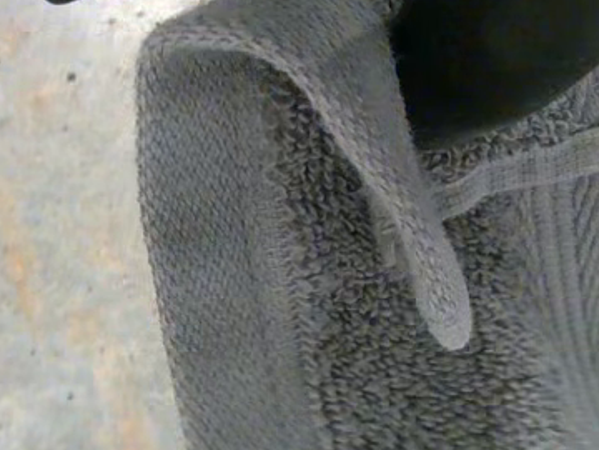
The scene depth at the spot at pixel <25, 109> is 53.6cm.
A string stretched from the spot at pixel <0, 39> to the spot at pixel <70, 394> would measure 29.5cm.
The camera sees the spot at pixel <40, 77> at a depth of 54.5cm.
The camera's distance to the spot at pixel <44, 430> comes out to 47.8cm.
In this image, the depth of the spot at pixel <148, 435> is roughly 48.7cm.
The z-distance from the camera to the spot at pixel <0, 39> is 54.8cm.
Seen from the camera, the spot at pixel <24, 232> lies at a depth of 51.1cm.
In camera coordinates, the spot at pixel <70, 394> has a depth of 48.6cm.
